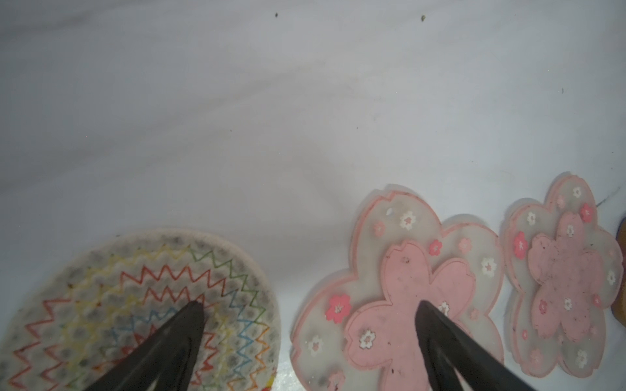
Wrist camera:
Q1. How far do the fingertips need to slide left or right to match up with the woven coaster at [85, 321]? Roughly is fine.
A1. left by 4 in

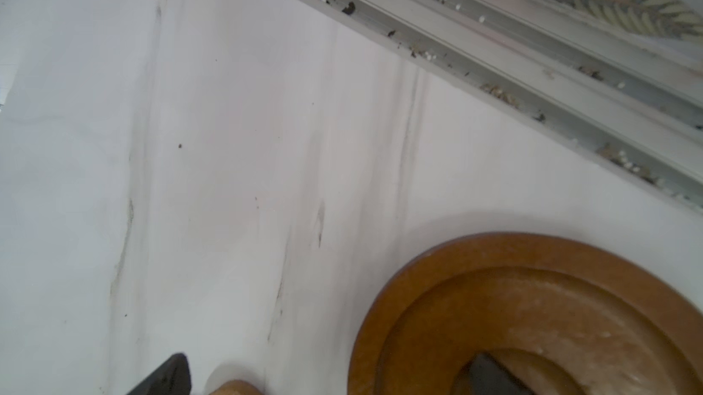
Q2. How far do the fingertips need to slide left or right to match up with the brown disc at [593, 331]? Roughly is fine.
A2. right by 3 in

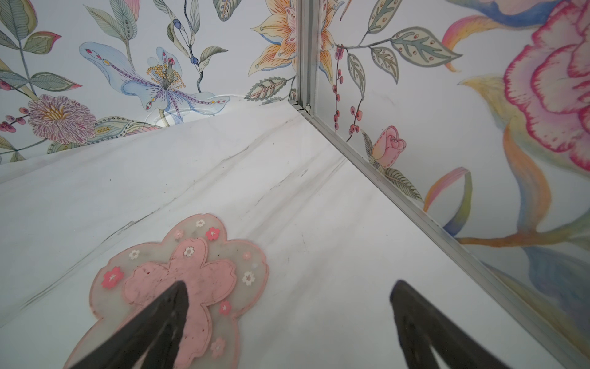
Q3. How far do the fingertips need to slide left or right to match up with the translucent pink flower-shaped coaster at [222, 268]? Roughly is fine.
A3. left by 2 in

